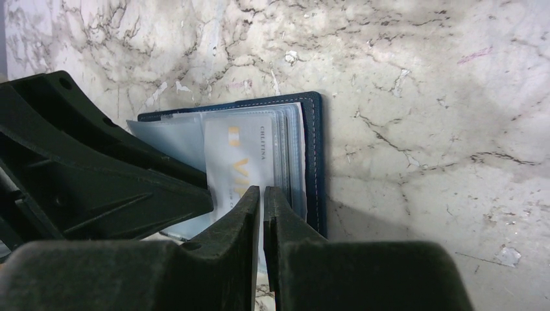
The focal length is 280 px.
camera to the surface at (228,170) distance pls
Tell me briefly.

Estimated at 17.3 cm.

camera to the surface at (344,75) distance pls
Tell me briefly.

Estimated at 13.6 cm.

camera to the surface at (384,265) distance pls
Tell me briefly.

Estimated at 3.2 cm.

camera to the surface at (310,71) distance pls
Tell me briefly.

Estimated at 14.6 cm.

camera to the surface at (71,200) distance pls
Tell me briefly.

Estimated at 15.5 cm.

